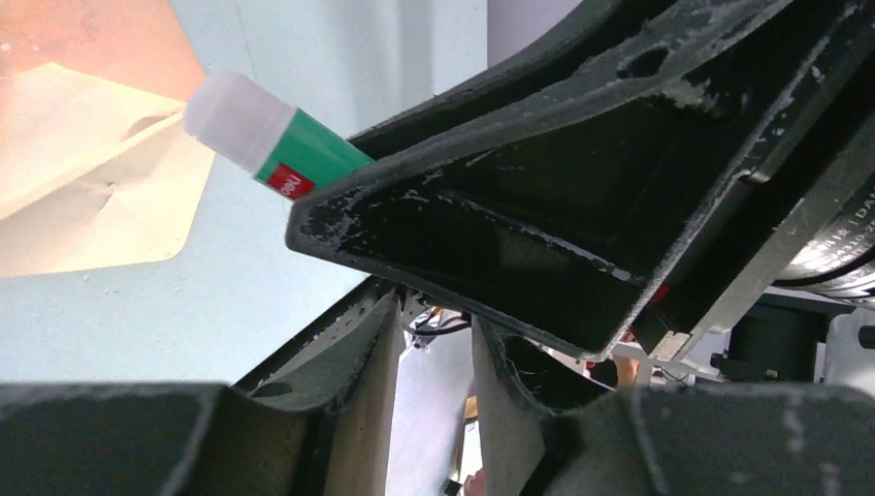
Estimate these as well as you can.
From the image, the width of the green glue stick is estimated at 2 centimeters.
